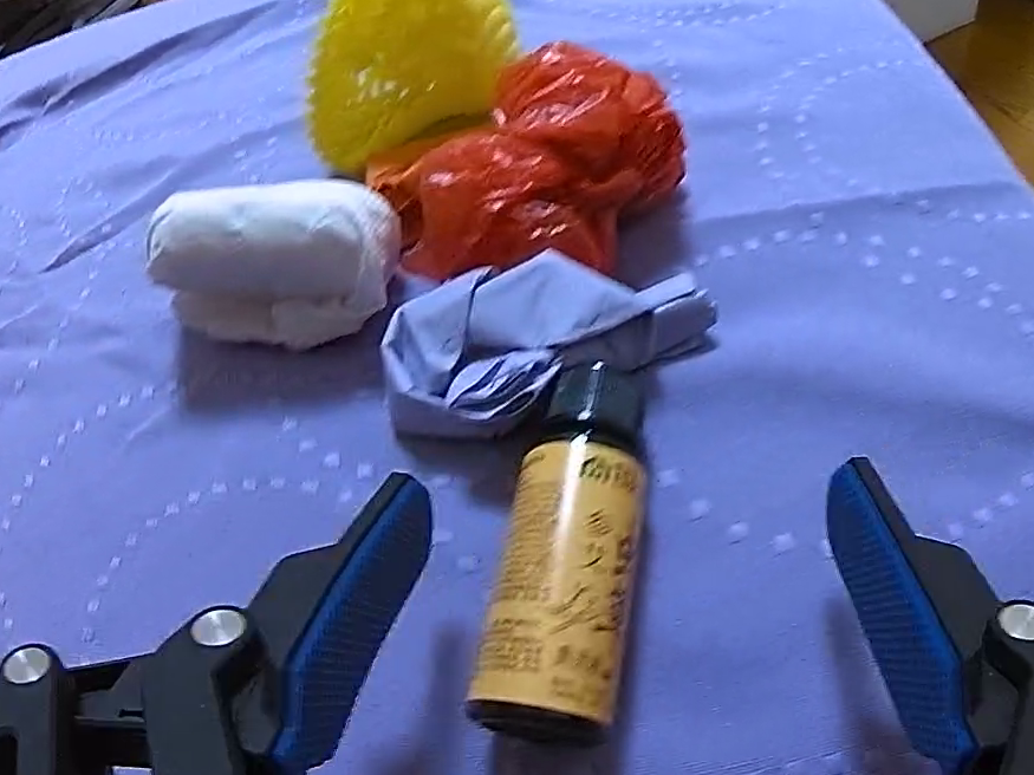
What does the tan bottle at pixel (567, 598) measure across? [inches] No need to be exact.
1
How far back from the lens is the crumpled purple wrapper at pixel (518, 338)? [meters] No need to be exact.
0.15
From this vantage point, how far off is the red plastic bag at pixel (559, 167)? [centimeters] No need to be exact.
16
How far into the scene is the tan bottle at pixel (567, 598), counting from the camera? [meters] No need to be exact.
0.11
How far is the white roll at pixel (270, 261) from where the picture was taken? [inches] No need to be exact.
6
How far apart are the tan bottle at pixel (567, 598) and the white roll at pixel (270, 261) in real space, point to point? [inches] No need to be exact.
4
